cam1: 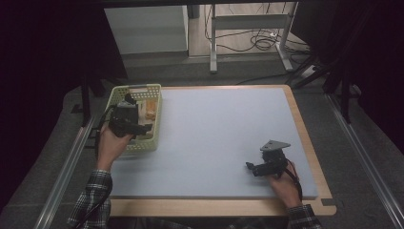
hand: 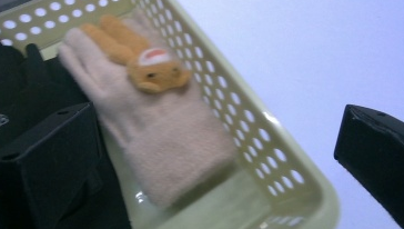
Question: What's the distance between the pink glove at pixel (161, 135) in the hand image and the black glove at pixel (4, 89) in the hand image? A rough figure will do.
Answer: 15 cm

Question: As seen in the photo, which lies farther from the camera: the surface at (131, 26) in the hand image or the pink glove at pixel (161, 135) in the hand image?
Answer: The surface at (131, 26) in the hand image

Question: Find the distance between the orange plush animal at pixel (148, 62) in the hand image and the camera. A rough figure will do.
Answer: 18 cm

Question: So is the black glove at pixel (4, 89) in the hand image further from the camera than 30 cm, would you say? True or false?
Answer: False

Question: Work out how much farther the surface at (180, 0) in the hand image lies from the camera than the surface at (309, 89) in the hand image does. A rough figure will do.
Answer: 5 cm

